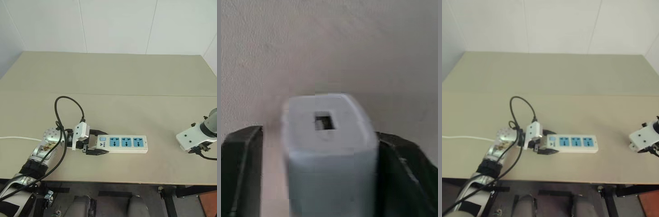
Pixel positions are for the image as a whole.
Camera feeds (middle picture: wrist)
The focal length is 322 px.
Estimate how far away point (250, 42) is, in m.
0.10
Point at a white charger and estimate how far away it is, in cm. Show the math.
Position in the image: (328, 173)
Edges: (287, 192), (374, 192)
Apparent span = 374 - 287 = 87 px
Actual span: about 2.1 cm
Depth = focal length * actual span / apparent span = 322 * 2.1 / 87 = 7.8 cm
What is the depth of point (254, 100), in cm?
10.8
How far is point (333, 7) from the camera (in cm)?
9.3
